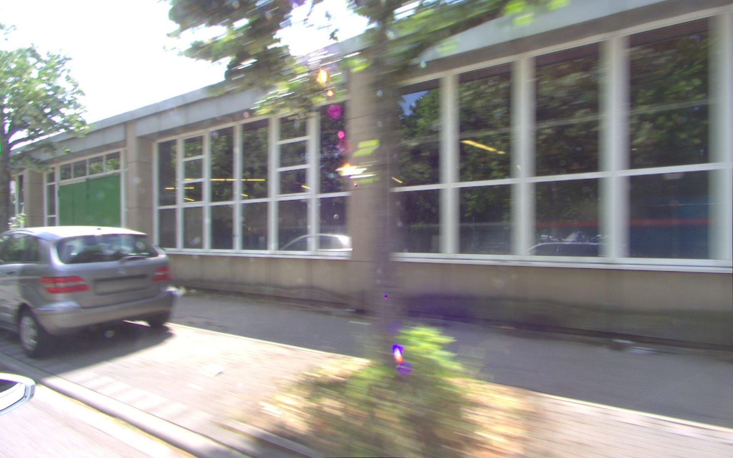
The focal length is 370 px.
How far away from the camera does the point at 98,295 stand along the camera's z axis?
4942 millimetres

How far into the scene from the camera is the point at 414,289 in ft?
21.3

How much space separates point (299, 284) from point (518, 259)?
434 cm

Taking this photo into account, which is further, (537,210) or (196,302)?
(196,302)

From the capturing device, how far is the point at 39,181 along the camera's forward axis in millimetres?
14688

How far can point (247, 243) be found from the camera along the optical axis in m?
10.4

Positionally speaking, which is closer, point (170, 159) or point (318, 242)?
point (318, 242)

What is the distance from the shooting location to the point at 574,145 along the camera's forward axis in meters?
19.3

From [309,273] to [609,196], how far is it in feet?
17.7

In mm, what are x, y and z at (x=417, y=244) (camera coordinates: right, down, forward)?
(1063, 180, 7812)

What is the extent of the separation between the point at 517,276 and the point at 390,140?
11.7ft

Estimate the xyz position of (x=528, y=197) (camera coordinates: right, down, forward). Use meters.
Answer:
(2.48, -0.57, 5.74)

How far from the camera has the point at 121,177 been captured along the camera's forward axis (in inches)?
469

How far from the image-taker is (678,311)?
4.68 metres

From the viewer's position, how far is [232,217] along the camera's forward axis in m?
9.74

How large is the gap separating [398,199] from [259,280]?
6.13 meters

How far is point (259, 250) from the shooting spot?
8737 mm

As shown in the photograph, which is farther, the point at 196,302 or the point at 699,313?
the point at 196,302

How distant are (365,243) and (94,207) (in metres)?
11.3

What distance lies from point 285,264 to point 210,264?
253 centimetres

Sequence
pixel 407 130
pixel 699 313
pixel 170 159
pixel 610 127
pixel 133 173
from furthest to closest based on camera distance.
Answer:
1. pixel 170 159
2. pixel 133 173
3. pixel 610 127
4. pixel 699 313
5. pixel 407 130

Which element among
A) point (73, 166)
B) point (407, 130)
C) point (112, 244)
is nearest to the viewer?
point (407, 130)

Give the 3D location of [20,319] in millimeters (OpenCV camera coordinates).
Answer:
(-4529, 1052, 4896)
